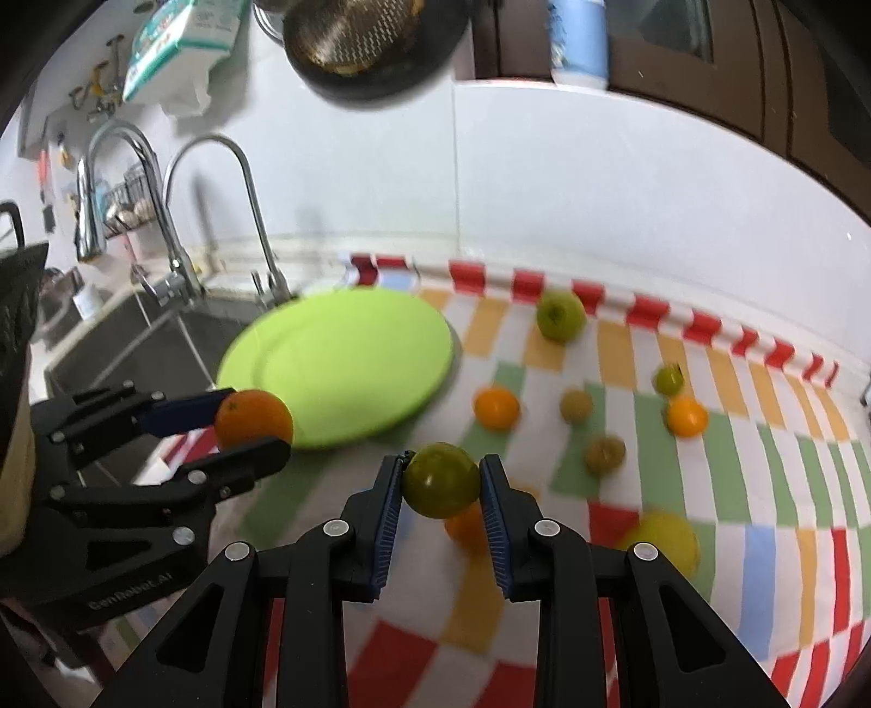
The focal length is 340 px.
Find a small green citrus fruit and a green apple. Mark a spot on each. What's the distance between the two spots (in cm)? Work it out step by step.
Small green citrus fruit: pixel (442, 480), depth ~ 10.5 cm
Green apple: pixel (560, 315), depth ~ 28.8 cm
Difference across the image ~ 14.0 cm
Depth difference = 28.8 - 10.5 = 18.3 cm
Straight-line distance = sqrt(difference across the image**2 + depth difference**2) = sqrt(14.0**2 + 18.3**2) = 23.0 cm
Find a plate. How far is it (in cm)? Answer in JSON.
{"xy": [348, 359], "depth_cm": 29.9}
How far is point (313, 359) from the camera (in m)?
0.30
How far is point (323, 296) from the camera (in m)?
0.36
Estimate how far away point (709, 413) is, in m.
0.23
